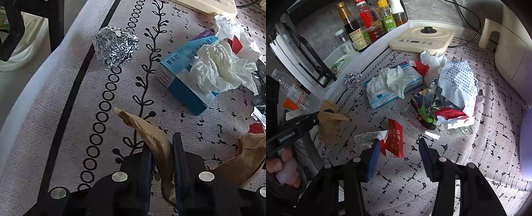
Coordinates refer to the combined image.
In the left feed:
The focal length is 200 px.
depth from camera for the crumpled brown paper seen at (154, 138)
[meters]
The depth of the crumpled brown paper seen at (154, 138) is 0.115 meters.
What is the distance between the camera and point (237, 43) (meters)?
Measured from the camera, point (237, 43) is 0.225 meters away.
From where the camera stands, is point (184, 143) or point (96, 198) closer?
Looking at point (184, 143) and point (96, 198), what sits nearer the lens is point (96, 198).
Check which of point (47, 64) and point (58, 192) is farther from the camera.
Of point (47, 64) and point (58, 192), the more remote from the camera is point (47, 64).
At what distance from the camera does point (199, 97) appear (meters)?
Point (199, 97) has a depth from the camera of 0.179 meters.
